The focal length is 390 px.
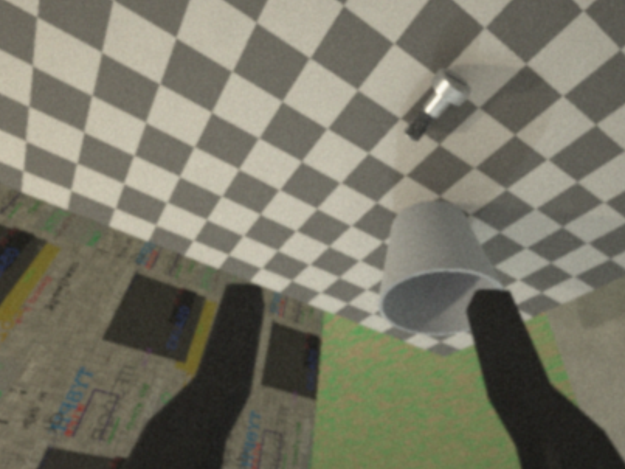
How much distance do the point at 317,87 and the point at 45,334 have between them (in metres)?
0.57

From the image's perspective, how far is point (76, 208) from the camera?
34.6cm

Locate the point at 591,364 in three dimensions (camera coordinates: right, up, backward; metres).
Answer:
(0.470, -0.217, -0.630)

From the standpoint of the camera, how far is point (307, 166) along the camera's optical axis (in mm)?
285

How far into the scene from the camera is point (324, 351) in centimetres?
196.1

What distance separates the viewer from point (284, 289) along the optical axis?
1.354ft

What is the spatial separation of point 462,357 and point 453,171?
1.85 meters

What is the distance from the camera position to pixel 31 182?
1.071 ft

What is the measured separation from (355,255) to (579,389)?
547 mm

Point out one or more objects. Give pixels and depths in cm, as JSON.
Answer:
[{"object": "bolt", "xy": [444, 93], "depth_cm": 20.8}, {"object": "cup", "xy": [427, 250], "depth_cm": 25.5}]

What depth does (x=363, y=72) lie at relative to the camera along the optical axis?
0.23m

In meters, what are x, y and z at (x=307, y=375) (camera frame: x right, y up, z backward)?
(-0.006, -0.274, -0.775)

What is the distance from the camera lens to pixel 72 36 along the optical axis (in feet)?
0.75

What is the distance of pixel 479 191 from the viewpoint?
0.29 metres
